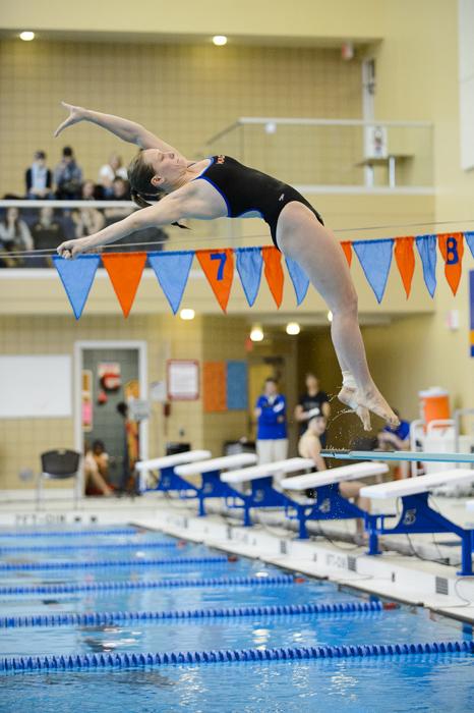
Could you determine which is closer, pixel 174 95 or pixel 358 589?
pixel 358 589

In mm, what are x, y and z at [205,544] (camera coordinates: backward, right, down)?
(-14641, -368, 2229)

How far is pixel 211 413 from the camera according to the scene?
2014 centimetres

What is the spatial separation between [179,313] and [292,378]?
4.21 m

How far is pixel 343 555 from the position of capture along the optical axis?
11.9 metres

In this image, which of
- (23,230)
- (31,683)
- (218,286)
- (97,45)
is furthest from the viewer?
(97,45)

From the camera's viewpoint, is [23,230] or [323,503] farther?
[23,230]

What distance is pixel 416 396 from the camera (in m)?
19.6

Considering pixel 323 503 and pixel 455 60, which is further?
pixel 455 60

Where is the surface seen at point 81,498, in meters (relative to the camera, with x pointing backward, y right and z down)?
(-19.00, -2.39, 2.19)

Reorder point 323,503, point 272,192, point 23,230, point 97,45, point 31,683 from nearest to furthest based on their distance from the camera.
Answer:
1. point 272,192
2. point 31,683
3. point 323,503
4. point 23,230
5. point 97,45

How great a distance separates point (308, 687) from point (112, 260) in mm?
3840

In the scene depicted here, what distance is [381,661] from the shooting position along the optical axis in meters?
8.16

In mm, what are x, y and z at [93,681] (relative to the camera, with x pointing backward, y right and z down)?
(-7629, -891, 2011)

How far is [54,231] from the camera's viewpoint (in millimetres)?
17109

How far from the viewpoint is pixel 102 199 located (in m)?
17.7

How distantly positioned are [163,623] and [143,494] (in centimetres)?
1003

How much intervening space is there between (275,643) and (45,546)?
6.24 metres

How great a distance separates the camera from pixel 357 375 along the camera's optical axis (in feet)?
16.9

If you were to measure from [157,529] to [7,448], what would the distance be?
13.5 ft

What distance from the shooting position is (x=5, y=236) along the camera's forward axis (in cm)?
1691

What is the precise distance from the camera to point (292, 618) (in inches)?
386

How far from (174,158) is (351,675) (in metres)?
3.88
